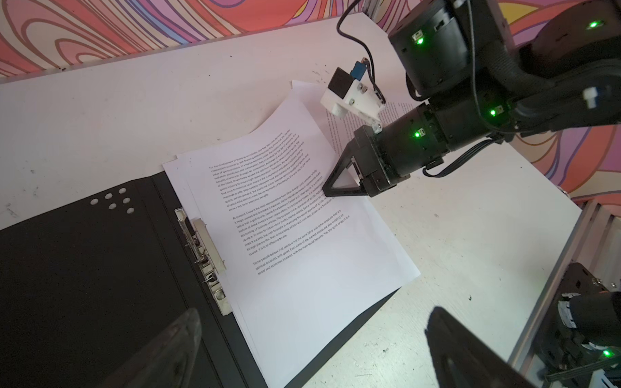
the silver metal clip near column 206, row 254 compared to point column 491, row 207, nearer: the silver metal clip near column 206, row 254
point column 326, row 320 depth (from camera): 0.280 metres
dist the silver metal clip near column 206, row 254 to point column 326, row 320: 0.164 metres
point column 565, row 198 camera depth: 0.478 metres
